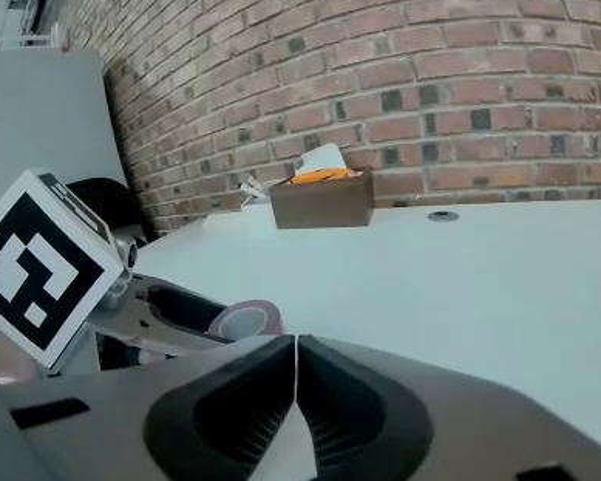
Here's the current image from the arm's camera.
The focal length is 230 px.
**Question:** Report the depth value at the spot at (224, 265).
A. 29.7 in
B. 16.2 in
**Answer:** B. 16.2 in

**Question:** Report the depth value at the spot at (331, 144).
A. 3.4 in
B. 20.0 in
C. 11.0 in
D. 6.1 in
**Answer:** B. 20.0 in

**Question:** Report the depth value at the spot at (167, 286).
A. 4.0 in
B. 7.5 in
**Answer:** B. 7.5 in

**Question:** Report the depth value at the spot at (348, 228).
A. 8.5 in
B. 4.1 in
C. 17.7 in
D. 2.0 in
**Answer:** C. 17.7 in

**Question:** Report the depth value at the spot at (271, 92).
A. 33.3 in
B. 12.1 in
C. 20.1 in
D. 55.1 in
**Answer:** C. 20.1 in

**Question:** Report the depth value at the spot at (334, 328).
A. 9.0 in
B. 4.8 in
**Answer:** A. 9.0 in

